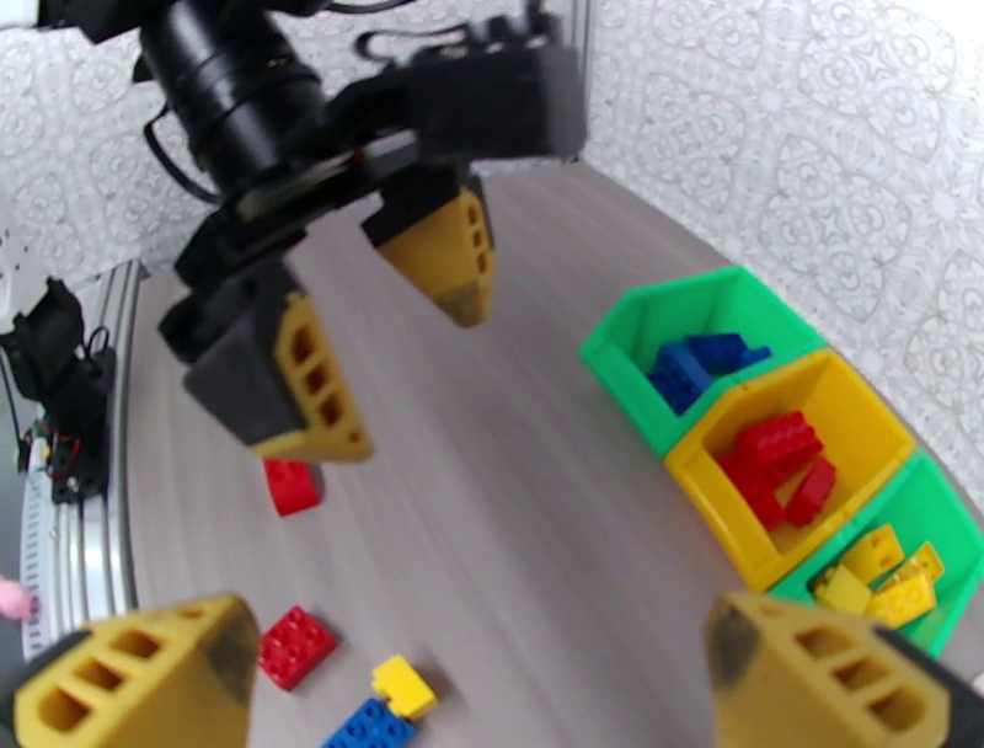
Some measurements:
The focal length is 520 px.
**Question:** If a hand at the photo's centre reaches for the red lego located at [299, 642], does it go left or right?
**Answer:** left

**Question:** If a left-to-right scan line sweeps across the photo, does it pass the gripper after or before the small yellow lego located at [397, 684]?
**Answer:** after

